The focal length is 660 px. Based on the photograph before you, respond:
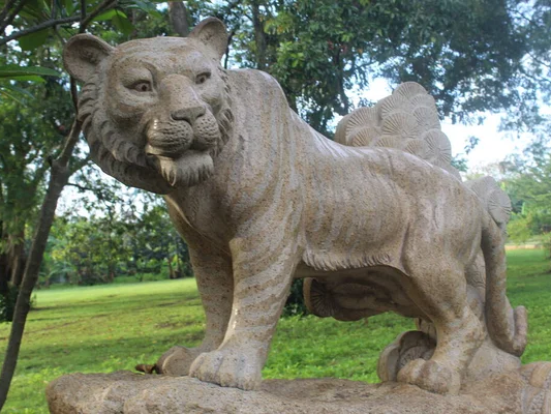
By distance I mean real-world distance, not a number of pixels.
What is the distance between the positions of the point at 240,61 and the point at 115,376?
19.5 ft

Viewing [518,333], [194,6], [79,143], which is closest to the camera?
[518,333]

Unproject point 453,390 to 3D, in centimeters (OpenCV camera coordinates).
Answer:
(59, 61, 216)

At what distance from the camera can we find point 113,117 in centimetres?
176

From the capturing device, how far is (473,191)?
8.64 ft

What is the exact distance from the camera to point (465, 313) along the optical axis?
234 centimetres

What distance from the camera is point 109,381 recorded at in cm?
202

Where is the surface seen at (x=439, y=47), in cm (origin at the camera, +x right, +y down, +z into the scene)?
(188, -183, 748)

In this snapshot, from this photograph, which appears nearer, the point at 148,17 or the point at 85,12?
the point at 85,12

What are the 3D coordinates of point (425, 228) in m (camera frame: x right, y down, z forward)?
(0.52, 0.07, 2.26)

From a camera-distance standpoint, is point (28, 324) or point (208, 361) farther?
point (28, 324)

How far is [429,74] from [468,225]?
591 centimetres

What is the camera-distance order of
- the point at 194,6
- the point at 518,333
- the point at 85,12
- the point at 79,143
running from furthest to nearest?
the point at 79,143
the point at 194,6
the point at 518,333
the point at 85,12

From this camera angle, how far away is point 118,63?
5.85 feet

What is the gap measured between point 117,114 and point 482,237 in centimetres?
157

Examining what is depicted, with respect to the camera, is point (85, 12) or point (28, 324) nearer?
point (85, 12)

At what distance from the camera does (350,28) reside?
6.51 metres

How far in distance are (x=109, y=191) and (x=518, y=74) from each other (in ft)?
20.4

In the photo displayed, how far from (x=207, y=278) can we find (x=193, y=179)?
60cm

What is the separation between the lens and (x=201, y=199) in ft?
6.29

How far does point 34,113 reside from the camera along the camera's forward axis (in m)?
7.48

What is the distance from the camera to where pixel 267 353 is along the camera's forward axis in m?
1.93

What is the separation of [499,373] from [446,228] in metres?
0.61
